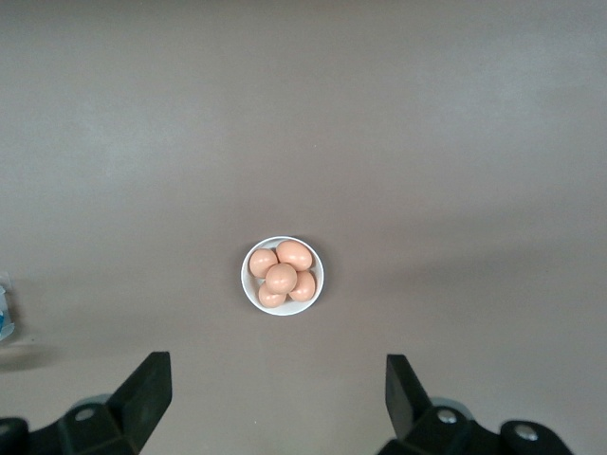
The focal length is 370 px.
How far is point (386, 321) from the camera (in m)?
0.589
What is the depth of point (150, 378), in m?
0.129
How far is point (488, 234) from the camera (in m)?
0.569
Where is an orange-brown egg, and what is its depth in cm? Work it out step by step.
Position in the image: (304, 289)
Endpoints: (298, 301), (309, 272)
Size in pixels = √((309 - 298)² + (301 - 272)²) = 31 px
Physical size ≈ 4.3 cm
Distance from the camera = focal length × physical size / size in pixels = 370 × 4.3 / 31 = 51.3 cm
